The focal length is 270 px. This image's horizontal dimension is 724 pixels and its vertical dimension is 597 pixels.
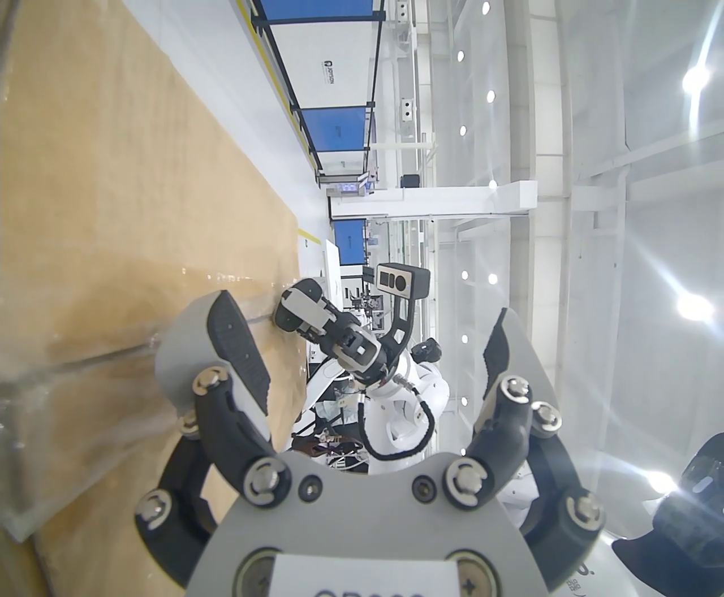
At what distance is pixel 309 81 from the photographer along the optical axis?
3.08 meters

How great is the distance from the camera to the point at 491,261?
25.005 feet

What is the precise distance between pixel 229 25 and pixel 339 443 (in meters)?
3.50

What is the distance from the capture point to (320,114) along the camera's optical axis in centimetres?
375.8

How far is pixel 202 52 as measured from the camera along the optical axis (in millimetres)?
1497

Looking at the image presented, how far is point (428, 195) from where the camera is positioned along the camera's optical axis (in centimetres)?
710.4

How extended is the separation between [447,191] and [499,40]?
13.393ft

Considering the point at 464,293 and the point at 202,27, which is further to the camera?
the point at 464,293

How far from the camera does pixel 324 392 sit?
2.40 meters

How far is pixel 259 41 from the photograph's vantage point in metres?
2.36

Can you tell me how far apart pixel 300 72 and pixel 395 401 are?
380.4 cm

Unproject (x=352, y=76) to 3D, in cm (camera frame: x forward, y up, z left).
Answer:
(299.8, 255.8, 20.2)

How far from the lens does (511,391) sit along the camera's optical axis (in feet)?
0.25

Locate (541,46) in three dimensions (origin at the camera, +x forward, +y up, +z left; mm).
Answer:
(6129, 6277, -4253)

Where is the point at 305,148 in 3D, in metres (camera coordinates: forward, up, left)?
(4.513, 2.544, 1.086)

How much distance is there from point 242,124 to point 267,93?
88.0 cm

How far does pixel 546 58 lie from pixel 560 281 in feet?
18.57

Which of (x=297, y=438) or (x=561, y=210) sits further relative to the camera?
(x=561, y=210)

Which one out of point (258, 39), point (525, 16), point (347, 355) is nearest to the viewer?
point (347, 355)

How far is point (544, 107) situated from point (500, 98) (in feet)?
3.78

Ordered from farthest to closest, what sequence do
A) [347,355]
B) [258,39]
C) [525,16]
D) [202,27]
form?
1. [525,16]
2. [258,39]
3. [202,27]
4. [347,355]

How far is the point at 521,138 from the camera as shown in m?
7.08
